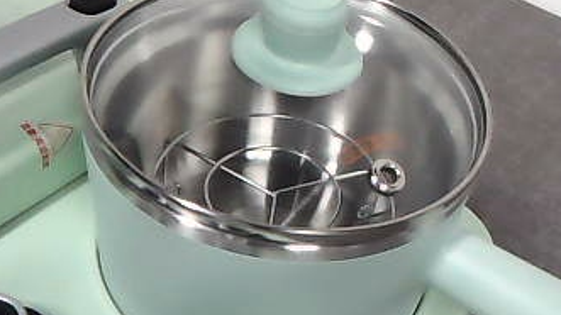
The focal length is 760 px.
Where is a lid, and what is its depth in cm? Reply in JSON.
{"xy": [258, 146], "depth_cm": 34.6}
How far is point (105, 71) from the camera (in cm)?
29.8
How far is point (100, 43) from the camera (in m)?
0.294
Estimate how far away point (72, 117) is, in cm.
35.1
